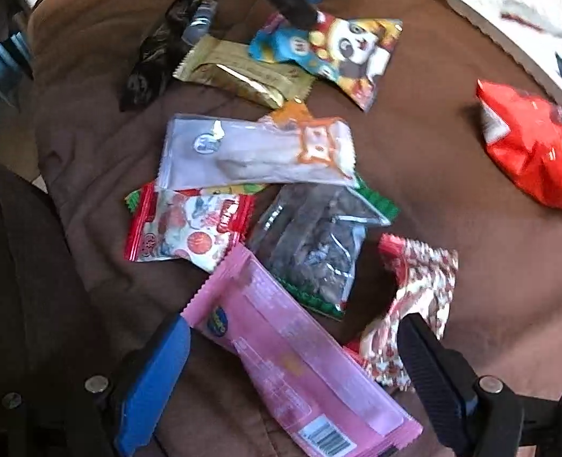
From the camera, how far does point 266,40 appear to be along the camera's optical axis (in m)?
0.195

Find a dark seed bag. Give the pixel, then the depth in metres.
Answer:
(318, 255), 0.156 metres

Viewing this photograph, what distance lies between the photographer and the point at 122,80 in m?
0.226

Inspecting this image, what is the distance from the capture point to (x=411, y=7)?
0.828ft

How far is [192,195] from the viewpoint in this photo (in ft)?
0.549

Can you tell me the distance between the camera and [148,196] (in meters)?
0.173

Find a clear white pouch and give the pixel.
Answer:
(236, 158)

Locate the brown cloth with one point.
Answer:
(560,315)

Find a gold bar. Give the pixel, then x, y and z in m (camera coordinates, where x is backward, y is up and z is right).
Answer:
[236,72], at (-0.199, 0.104, -0.030)

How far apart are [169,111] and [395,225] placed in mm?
165

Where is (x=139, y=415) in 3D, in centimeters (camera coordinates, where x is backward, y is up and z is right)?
(-6.7, -4.7, -3.6)

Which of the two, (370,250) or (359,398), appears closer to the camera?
(359,398)

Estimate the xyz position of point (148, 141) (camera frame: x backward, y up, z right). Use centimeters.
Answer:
(-19.8, 5.7, -8.8)

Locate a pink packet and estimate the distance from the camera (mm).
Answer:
(302, 374), 123 mm

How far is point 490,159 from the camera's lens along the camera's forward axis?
0.184 metres

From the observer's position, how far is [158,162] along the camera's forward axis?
0.619ft

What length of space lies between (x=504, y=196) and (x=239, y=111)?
0.182 m

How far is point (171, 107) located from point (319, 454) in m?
0.224

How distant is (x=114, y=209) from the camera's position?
17.8cm

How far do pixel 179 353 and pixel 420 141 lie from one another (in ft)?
0.593

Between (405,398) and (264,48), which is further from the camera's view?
(264,48)

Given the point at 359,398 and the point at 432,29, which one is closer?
the point at 359,398
